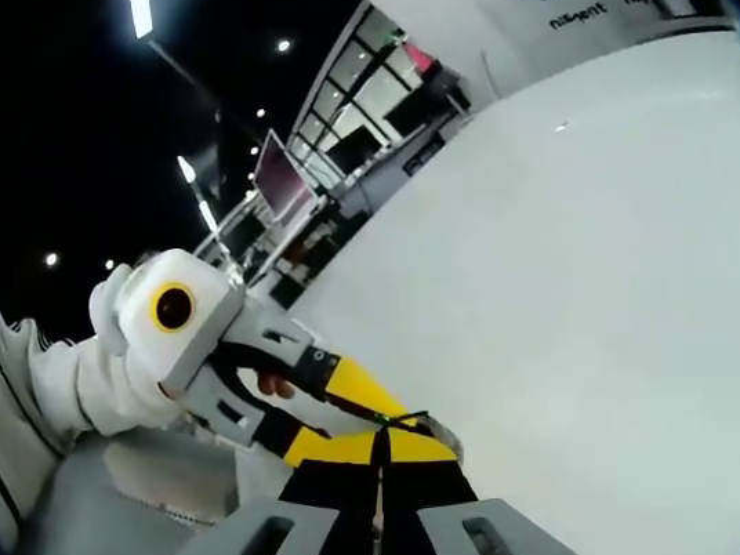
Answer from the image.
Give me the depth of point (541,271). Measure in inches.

Approximately 6.6 in

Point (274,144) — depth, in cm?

Approximately 68.3 cm

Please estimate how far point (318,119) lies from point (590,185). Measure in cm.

Approximately 495.4 cm

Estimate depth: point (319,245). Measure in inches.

Approximately 151.7 in

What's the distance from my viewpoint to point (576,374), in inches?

Approximately 4.0 in

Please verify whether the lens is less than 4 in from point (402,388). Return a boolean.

False

